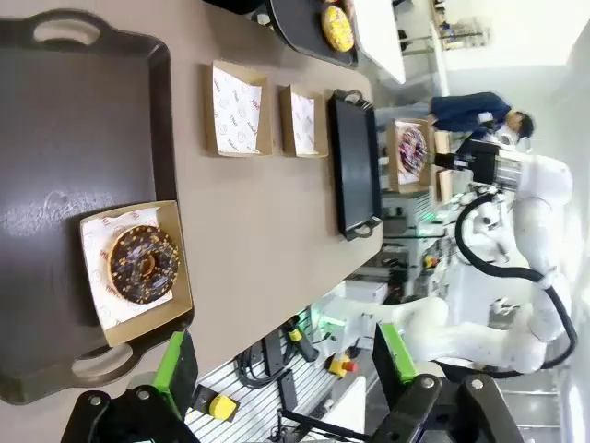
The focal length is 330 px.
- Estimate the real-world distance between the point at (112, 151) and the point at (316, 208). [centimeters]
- approximately 50.4 centimeters
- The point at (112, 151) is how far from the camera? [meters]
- approximately 0.355 meters
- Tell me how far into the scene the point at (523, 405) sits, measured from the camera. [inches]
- approximately 123.2 inches
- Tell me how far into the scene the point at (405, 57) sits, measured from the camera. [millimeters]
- approximately 3665 millimeters
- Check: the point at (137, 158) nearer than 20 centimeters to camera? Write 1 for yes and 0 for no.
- 0
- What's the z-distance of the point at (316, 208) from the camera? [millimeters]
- approximately 775 millimeters
